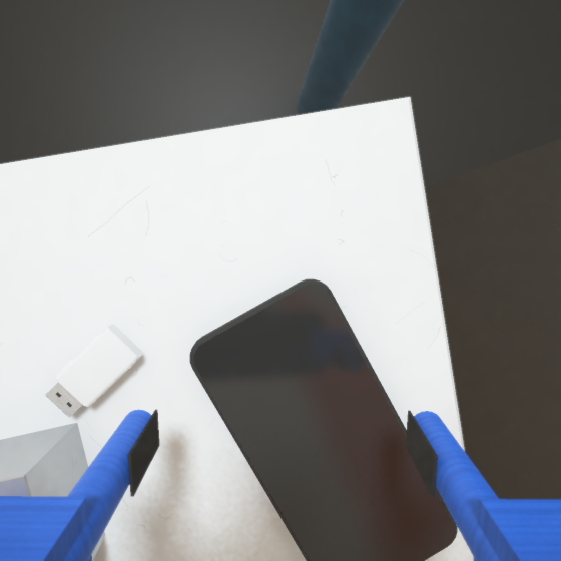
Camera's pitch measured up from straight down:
6 degrees
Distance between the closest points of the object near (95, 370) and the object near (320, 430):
0.8 inches
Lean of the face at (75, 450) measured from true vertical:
0 degrees
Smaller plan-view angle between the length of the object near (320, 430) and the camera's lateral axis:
61 degrees
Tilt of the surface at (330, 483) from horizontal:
0 degrees
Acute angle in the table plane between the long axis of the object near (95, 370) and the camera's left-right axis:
44 degrees
